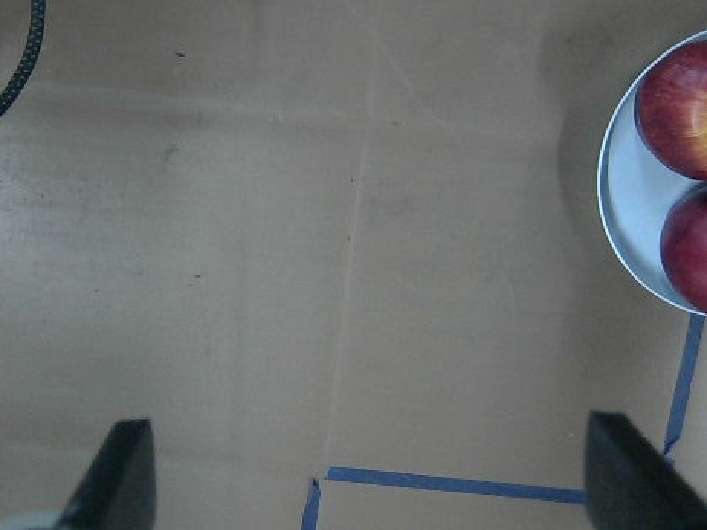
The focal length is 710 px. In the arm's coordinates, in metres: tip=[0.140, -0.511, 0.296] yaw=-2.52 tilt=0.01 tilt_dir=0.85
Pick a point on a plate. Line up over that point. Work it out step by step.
Plate: pixel (640, 188)
Going straight down, the gripper lands at: (336, 224)
Error right in the image ~ 0.193 m
Error up in the image ~ 0.020 m
Image right, in the arm's axes = (cos(yaw), sin(yaw)) = (cos(-2.52), sin(-2.52)) = (-0.813, -0.582)
Image up, in the arm's axes = (-sin(yaw), cos(yaw)) = (0.582, -0.813)
Move = error right * image right + error up * image up = 0.193 * (-0.813, -0.582) + 0.020 * (0.582, -0.813) = (-0.145, -0.129) m
New position = tip + move = (0.140, -0.511) + (-0.145, -0.129) = (-0.005, -0.640) m
Length of the move = sqrt((-0.145)**2 + (-0.129)**2) = 0.194 m
Lined up before the move (within 0.02 m)? 0.194 >= 0.02, so no
